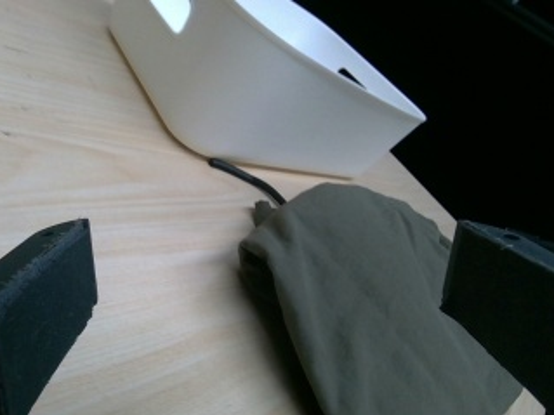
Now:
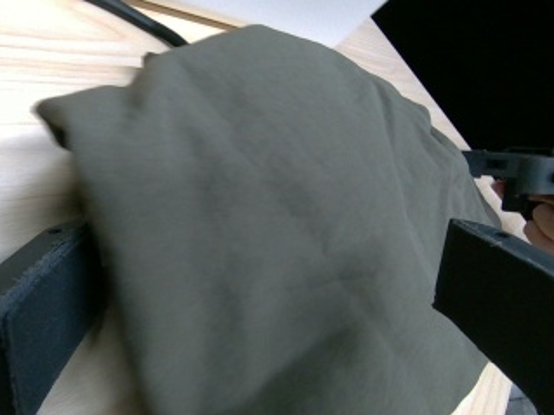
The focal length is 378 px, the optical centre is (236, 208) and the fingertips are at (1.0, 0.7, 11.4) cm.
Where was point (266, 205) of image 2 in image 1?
[352, 291]
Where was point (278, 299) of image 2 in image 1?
[367, 342]
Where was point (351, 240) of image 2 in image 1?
[401, 310]
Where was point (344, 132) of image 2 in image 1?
[390, 247]
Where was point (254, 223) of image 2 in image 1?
[350, 302]
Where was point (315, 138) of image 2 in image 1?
[374, 252]
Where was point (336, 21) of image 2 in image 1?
[363, 159]
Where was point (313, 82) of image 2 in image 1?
[366, 216]
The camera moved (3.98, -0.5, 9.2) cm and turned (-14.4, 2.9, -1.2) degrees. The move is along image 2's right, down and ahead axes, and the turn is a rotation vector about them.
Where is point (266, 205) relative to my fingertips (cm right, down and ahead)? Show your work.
Match in image 1: (352, 291)
Lens distortion: small
With the camera's turn undone = (352, 291) rotated by (14.4, -2.9, 1.2) degrees = (328, 196)
Disparity in x = 328 − 266 = 62 px
Pixels from centre = 328 − 236 = 92 px
Depth = (focal length × move right − pixels from centre × move ahead) ÷ disparity = (378 × 3.98 − 92 × 9.2) ÷ 62 = (1504.44 − 846.4) ÷ 62 = 658.04 ÷ 62 = 10.6 cm
Right of the camera = (x − centre x) × depth ÷ focal length = (266 − 236) × 10.6 ÷ 378 = 0.8 cm
Down from the camera = (y − centre y) × depth ÷ focal length = (205 − 208) × 10.6 ÷ 378 = -0.1 cm
From the fingertips = (right, down, depth) − fingertips = (0.8, -0.1, 10.6) − (1.0, 0.7, 11.4) = (-0.2, -0.8, -0.8) cm
Would closing now pinch that exact spot? maybe
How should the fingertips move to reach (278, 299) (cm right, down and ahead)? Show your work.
Match in image 1: (367, 342)
Lens distortion: small
With the camera's turn undone = (367, 342) rotated by (14.4, -2.9, 1.2) degrees = (338, 243)
Disparity in x = 338 − 278 = 60 px
Pixels from centre = 338 − 236 = 102 px
Depth = (focal length × move right − pixels from centre × move ahead) ÷ disparity = (378 × 3.98 − 102 × 9.2) ÷ 60 = (1504.44 − 938.4) ÷ 60 = 566.04 ÷ 60 = 9.4 cm
Right of the camera = (x − centre x) × depth ÷ focal length = (278 − 236) × 9.4 ÷ 378 = 1.0 cm
Down from the camera = (y − centre y) × depth ÷ focal length = (299 − 208) × 9.4 ÷ 378 = 2.3 cm
From the fingertips = (right, down, depth) − fingertips = (1.0, 2.3, 9.4) − (1.0, 0.7, 11.4) = (0.0, 1.6, -2.0) cm
Would closing now pinch that exact spot? yes
